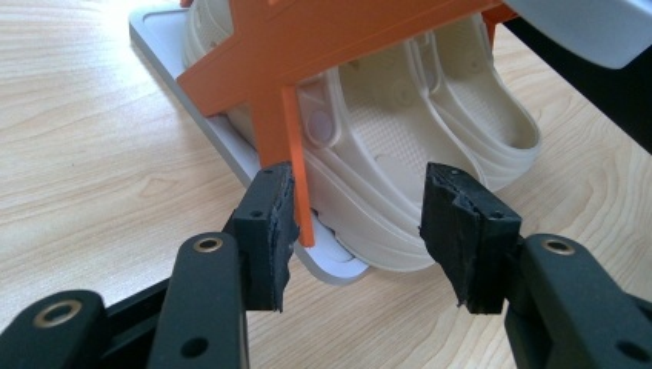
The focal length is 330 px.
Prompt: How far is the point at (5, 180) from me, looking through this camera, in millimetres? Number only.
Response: 167

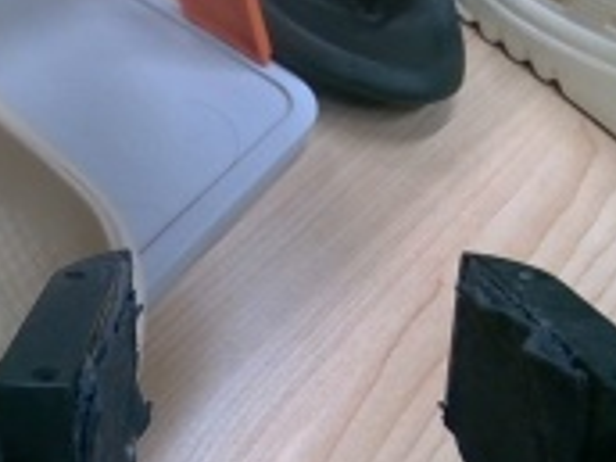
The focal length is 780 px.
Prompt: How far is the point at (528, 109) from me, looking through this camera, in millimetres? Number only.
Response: 361

